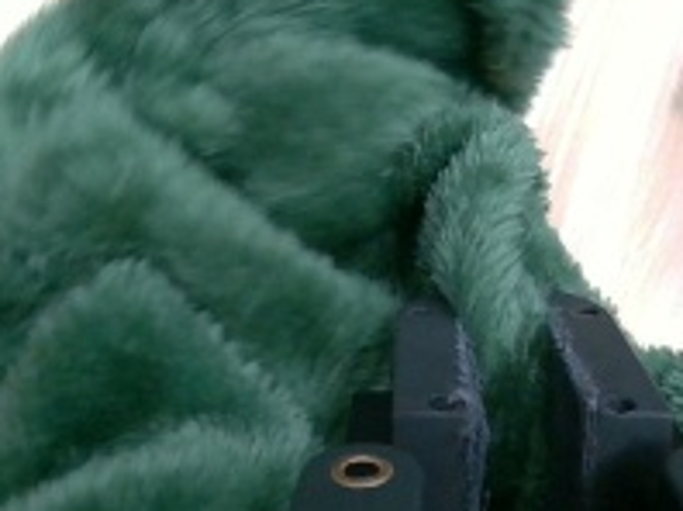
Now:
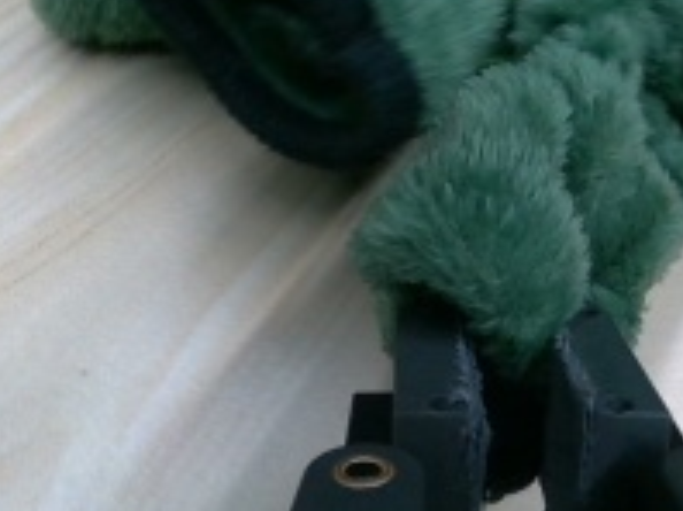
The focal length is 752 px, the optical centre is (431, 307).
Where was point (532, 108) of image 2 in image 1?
moved
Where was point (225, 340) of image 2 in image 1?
out of view
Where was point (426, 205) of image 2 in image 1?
moved
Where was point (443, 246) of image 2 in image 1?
moved
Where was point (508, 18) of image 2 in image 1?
out of view
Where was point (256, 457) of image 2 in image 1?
out of view
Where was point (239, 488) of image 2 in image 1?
out of view
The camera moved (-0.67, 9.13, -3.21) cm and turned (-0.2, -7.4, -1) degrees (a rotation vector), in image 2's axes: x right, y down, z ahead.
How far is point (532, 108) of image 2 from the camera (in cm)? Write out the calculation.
Same point in image 1: it moved, so can't triangulate
Estimated depth ≈ 8.0 cm
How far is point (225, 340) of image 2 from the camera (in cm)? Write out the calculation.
Same point in image 1: out of view, so can't triangulate
Estimated depth ≈ 13.3 cm
